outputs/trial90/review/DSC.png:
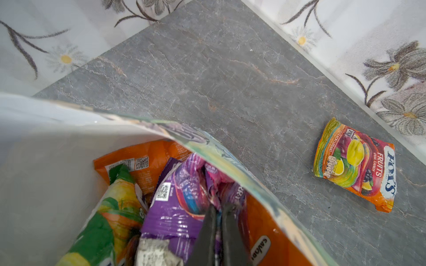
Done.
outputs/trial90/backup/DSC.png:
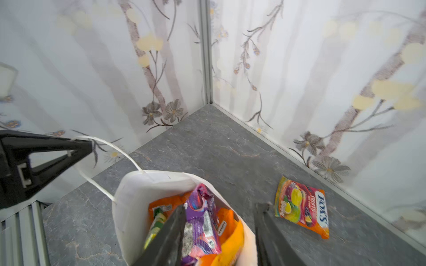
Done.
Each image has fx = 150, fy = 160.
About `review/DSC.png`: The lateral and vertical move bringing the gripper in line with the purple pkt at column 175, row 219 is 2.7 cm to the left and 0.2 cm down.
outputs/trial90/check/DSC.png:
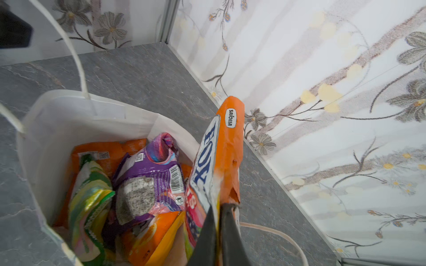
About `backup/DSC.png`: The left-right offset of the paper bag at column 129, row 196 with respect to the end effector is 15.4 cm to the left.
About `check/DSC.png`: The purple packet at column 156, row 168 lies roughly 15.5 cm from the fingertips.
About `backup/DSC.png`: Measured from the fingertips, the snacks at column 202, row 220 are 17.9 cm away.
